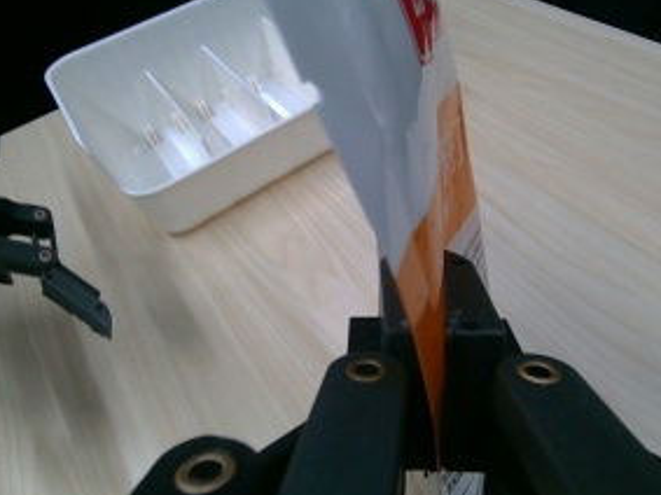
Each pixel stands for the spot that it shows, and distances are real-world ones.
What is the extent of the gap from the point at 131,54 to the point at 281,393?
0.965 feet

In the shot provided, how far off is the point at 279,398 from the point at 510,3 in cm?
43.6

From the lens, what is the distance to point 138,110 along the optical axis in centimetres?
43.7

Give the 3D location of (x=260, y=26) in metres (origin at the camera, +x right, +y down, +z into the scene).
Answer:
(-0.060, -0.192, 0.447)

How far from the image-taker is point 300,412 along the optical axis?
0.879 ft

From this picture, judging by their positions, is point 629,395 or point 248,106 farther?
point 248,106

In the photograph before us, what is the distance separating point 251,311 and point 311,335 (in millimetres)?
45

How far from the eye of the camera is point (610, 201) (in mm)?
305

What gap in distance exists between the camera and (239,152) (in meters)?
0.345

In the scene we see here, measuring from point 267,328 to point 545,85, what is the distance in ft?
0.947

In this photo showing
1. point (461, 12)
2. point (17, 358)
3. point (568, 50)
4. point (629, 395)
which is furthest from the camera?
point (461, 12)

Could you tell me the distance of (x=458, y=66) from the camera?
43.9cm

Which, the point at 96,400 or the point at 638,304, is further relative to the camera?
the point at 96,400

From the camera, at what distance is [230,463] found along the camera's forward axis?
57 mm

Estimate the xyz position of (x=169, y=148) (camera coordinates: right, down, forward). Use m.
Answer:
(-0.137, -0.085, 0.449)

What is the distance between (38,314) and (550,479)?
37.8 cm

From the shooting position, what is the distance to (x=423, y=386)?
75 millimetres

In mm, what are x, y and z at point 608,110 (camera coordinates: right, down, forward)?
(206, -101, 359)

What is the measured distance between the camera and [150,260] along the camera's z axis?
1.205 ft

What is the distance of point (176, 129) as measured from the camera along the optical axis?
456 millimetres

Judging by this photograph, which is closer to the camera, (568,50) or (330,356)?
(330,356)

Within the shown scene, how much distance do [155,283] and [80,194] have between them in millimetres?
140

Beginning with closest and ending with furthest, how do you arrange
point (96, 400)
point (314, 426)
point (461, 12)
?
point (314, 426)
point (96, 400)
point (461, 12)
